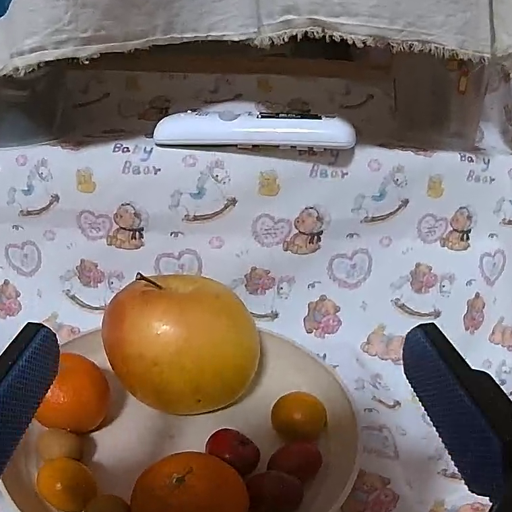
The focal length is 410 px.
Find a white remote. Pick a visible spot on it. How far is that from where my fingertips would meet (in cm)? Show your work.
Where the fingertips would meet: pixel (235, 319), depth ≈ 12.9 cm
White remote: pixel (254, 131), depth ≈ 27.5 cm
Forward = object depth - fingertip depth = 27.5 - 12.9 = 14.6 cm
Right of the fingertips ≈ 1.4 cm
Down from the fingertips ≈ -8.6 cm
Total distance = sqrt(forward^2 + right^2 + down^2) = sqrt(14.6^2 + 1.4^2 + (-8.6)^2) = 17.0 cm
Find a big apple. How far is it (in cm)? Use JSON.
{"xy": [180, 344], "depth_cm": 19.9}
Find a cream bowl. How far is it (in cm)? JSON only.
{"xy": [337, 432], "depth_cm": 19.1}
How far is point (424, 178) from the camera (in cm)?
29.3
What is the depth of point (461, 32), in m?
0.21
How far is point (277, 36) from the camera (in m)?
0.23
